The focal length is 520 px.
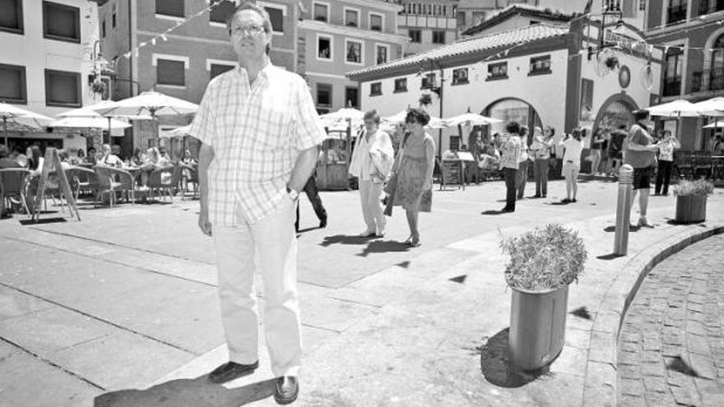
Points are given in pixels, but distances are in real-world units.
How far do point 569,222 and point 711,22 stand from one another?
26.0m

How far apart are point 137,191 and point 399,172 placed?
810 centimetres

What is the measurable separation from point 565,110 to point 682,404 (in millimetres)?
19533

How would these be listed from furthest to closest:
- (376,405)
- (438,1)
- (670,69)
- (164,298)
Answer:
(438,1), (670,69), (164,298), (376,405)

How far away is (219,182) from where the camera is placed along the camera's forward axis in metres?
2.68

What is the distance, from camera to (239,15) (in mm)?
2660

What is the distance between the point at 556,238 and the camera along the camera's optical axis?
338 cm

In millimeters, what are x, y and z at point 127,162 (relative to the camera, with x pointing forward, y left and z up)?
(15273, 6864, 1206)

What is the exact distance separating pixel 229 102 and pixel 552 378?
7.48ft

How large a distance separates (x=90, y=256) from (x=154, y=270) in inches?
46.8

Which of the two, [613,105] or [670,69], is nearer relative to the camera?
[613,105]

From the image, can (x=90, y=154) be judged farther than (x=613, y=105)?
No

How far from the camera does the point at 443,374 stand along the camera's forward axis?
113 inches

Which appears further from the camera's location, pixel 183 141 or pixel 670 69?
pixel 670 69

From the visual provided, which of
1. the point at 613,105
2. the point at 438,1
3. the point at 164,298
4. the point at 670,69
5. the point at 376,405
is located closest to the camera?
the point at 376,405

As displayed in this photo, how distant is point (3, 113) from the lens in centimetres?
1261

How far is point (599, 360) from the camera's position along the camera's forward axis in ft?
9.97

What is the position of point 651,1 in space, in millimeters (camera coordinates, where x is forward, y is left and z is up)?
(31250, -17351, 12143)

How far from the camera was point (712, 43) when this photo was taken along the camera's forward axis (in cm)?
2780

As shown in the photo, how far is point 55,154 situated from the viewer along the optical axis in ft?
27.6

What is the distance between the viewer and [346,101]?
1454 inches

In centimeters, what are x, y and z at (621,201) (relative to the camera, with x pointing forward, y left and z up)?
(578, -288, 2)

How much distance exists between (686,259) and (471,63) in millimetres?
19975
